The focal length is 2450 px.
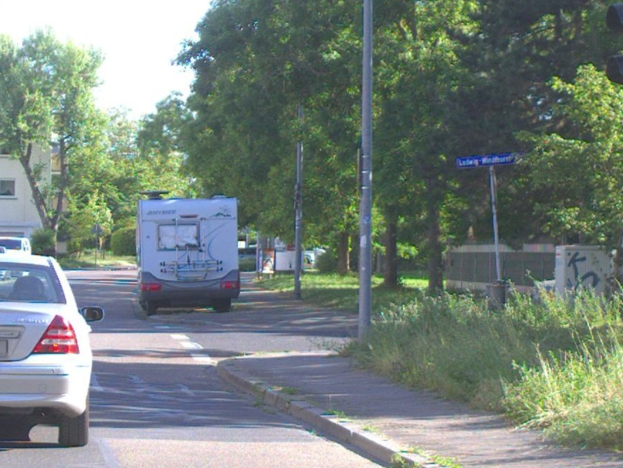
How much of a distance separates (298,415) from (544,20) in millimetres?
26241

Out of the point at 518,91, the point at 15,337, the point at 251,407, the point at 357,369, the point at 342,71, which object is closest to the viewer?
the point at 15,337

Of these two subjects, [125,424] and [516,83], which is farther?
[516,83]

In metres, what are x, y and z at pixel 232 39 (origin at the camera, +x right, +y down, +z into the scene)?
(-1.83, -4.48, 56.85)

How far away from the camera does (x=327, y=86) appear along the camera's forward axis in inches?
2287

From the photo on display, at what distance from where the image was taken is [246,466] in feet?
56.5

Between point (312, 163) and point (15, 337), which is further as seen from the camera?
point (312, 163)

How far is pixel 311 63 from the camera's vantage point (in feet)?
189

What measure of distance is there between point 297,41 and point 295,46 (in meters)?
1.45

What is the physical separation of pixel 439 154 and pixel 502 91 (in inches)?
70.3

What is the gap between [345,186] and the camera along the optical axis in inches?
2406

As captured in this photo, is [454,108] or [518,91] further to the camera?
[454,108]

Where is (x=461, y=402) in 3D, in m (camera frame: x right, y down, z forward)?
(1.44, 1.61, 23.56)

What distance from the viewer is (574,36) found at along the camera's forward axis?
49.7 m

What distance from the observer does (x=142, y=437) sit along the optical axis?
779 inches

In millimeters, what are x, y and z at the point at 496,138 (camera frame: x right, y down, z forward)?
(3672, -1892, 49121)

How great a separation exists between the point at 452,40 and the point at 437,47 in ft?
9.31

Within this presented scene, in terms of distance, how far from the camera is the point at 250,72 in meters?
58.6

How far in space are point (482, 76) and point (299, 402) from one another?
1185 inches

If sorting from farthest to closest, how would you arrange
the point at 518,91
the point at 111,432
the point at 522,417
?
the point at 518,91
the point at 522,417
the point at 111,432

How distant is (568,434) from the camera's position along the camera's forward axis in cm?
1824

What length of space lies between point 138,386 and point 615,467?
36.4 ft

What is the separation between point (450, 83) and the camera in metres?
51.1
